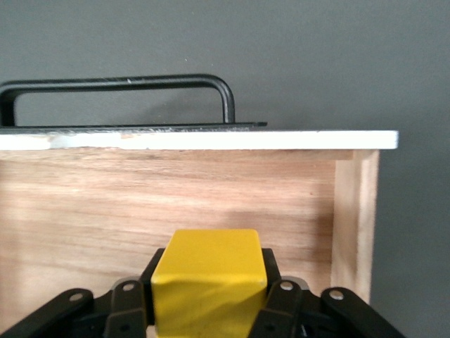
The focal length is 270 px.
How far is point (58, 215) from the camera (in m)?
0.229
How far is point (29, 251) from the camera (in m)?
0.238
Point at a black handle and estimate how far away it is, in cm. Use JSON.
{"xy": [11, 89], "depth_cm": 17.7}
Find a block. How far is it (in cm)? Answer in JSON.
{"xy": [209, 279], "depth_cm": 11.2}
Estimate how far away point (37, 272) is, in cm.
24.2
